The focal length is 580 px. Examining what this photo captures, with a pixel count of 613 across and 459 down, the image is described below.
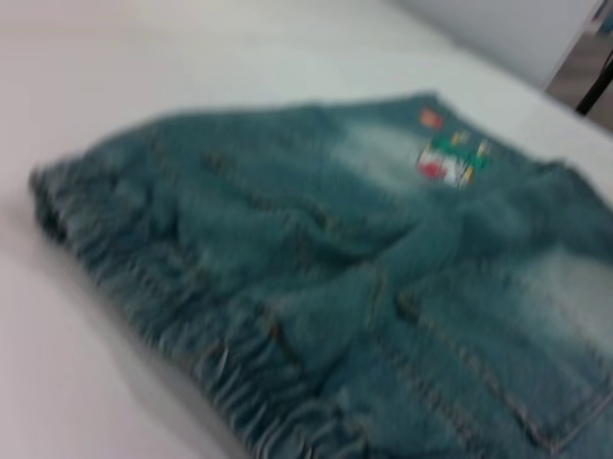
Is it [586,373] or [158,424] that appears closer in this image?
[158,424]

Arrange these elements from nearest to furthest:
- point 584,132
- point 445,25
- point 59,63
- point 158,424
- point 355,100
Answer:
1. point 158,424
2. point 59,63
3. point 355,100
4. point 584,132
5. point 445,25

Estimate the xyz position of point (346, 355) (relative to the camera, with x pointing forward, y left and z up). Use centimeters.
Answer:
(29.5, -2.3, -6.2)

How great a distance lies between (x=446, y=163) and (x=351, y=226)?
0.651 ft

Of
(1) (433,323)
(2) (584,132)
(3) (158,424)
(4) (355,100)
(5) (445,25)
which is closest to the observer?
(3) (158,424)

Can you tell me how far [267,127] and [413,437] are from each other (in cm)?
27.5

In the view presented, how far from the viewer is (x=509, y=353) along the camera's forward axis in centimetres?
34.9

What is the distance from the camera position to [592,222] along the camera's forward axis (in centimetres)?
54.5

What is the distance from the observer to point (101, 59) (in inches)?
18.21

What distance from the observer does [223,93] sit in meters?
0.497

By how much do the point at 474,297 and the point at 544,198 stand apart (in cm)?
18.2

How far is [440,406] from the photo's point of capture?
0.293m

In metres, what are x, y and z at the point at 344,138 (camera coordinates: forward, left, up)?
(0.506, -0.038, 0.082)

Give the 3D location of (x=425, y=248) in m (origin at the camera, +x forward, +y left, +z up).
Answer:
(0.387, -0.083, -0.011)

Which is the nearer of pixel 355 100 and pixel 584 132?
pixel 355 100

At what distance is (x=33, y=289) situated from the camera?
276 millimetres

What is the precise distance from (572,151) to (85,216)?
0.622 meters

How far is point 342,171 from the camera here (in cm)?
45.6

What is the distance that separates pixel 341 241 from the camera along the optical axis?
0.368m

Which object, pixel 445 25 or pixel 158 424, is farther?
pixel 445 25

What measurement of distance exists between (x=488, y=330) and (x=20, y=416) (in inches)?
10.19

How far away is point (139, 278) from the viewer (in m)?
0.288

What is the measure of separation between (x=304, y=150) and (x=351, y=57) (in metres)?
0.296
